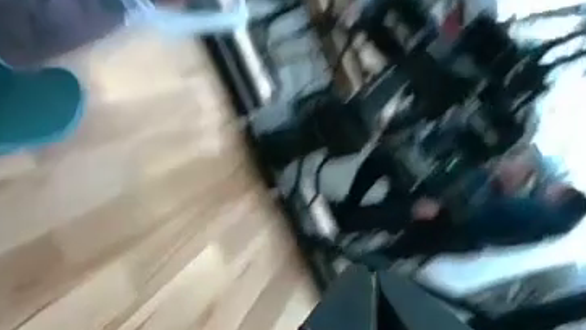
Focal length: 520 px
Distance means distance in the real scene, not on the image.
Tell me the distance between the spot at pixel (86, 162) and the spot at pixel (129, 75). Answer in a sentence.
distance from the spot at pixel (86, 162) to the spot at pixel (129, 75) is roughly 0.129 m
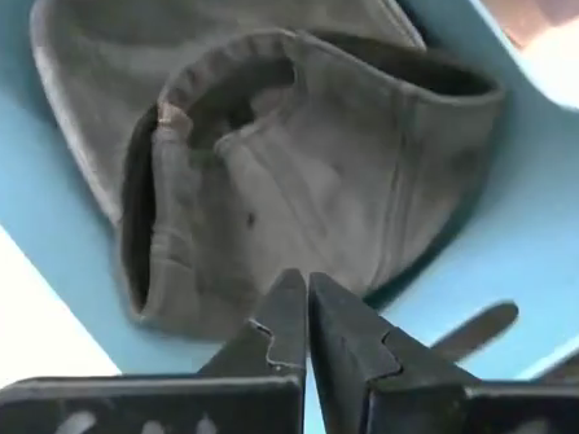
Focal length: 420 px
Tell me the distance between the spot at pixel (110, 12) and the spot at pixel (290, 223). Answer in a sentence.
distance from the spot at pixel (110, 12) to the spot at pixel (290, 223) is roughly 0.141 m
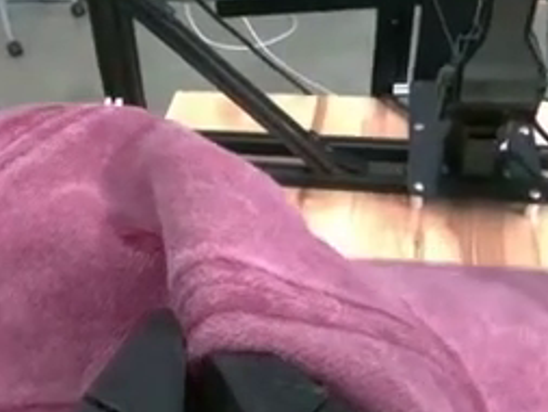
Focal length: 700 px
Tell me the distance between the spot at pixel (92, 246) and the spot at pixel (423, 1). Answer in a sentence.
distance from the spot at pixel (92, 246) to the spot at pixel (423, 1) is roughly 1.069 m
